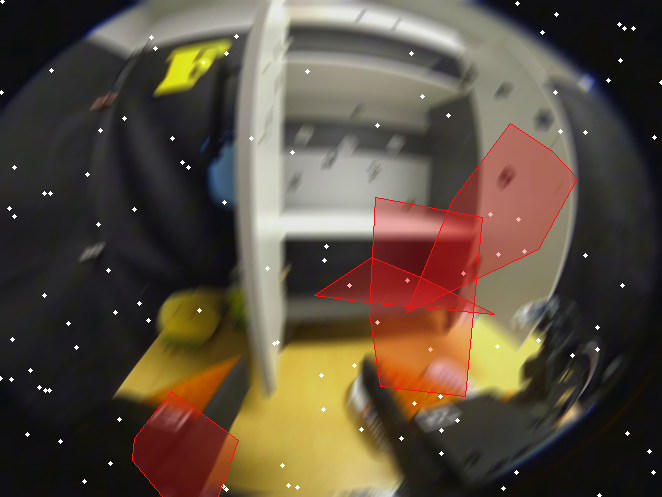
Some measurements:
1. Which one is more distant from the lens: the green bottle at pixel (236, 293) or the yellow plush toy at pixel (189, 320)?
green bottle
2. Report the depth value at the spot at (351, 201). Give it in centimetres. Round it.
72
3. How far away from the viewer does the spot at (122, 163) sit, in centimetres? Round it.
56
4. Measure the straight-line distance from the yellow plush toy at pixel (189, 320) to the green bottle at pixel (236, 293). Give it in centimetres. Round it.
15
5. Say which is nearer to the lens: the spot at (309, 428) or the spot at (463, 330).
spot at (309, 428)
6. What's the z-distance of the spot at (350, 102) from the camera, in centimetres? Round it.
62
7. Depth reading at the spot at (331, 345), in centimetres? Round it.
54
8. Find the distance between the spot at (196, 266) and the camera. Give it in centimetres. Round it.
77
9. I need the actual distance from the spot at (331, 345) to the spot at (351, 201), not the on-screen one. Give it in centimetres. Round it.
48
